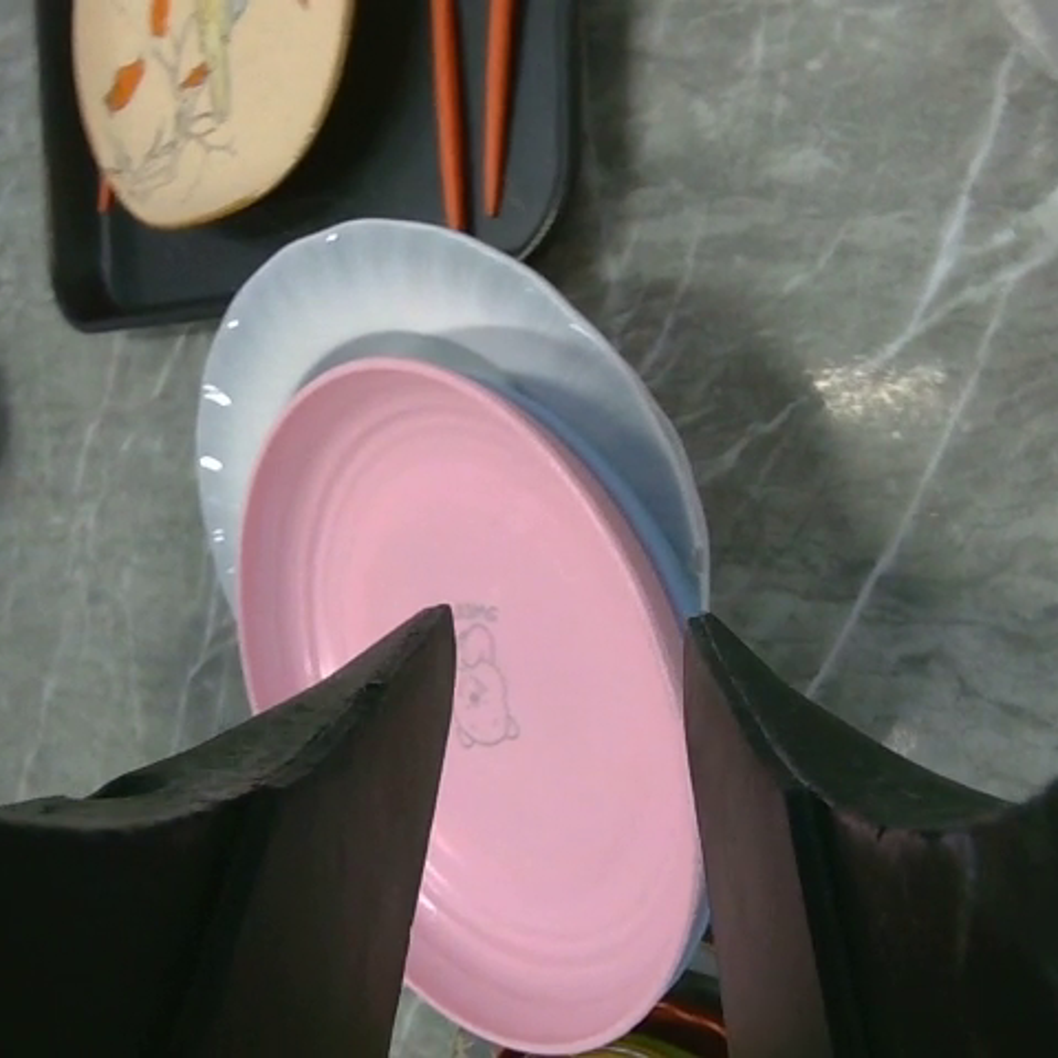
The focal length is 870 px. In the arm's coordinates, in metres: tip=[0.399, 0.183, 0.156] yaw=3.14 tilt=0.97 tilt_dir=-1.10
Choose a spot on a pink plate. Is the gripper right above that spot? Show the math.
Pink plate: pixel (408, 490)
Spot straight below the gripper: (669, 605)
Offset right in the picture ≈ -0.106 m
Offset up in the picture ≈ 0.023 m
Picture right, in the arm's axes = (cos(yaw), sin(yaw)) = (cos(3.14), sin(3.14)) = (-1.000, 0.002)
Picture up, in the arm's axes = (-sin(yaw), cos(yaw)) = (-0.002, -1.000)
Move = offset right · picture right + offset up · picture up = -0.106 · (-1.000, 0.002) + 0.023 · (-0.002, -1.000) = (0.106, -0.023) m
Goal = tip + move = (0.399, 0.183) + (0.106, -0.023) = (0.505, 0.160) m
Length of the move = √(0.106² + (-0.023)²) = 0.108 m
Lined up (within 0.02 m)? 0.108 ≥ 0.02, so no
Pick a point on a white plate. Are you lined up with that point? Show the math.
White plate: pixel (364, 287)
Spot straight below the gripper: (669, 605)
Offset right in the picture ≈ -0.112 m
Offset up in the picture ≈ 0.083 m
Picture right, in the arm's axes = (cos(yaw), sin(yaw)) = (cos(3.14), sin(3.14)) = (-1.000, 0.002)
Picture up, in the arm's axes = (-sin(yaw), cos(yaw)) = (-0.002, -1.000)
Move = offset right · picture right + offset up · picture up = -0.112 · (-1.000, 0.002) + 0.083 · (-0.002, -1.000) = (0.112, -0.083) m
Goal = tip + move = (0.399, 0.183) + (0.112, -0.083) = (0.511, 0.100) m
Length of the move = √(0.112² + (-0.083)²) = 0.139 m
Lined up (within 0.02 m)? 0.139 ≥ 0.02, so no
